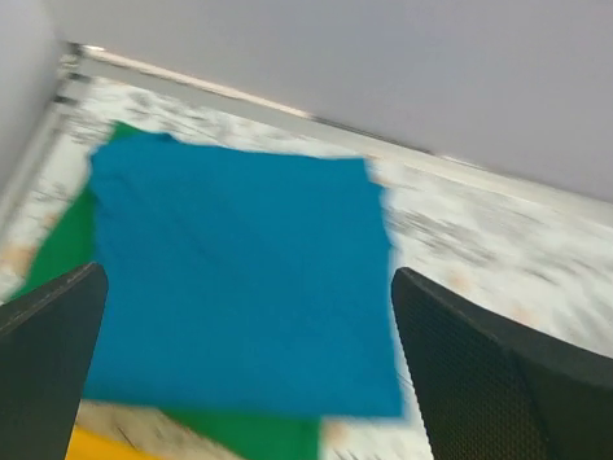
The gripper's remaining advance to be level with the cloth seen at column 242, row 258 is 133 mm.
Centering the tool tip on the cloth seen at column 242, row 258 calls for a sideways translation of 4 mm to the left.
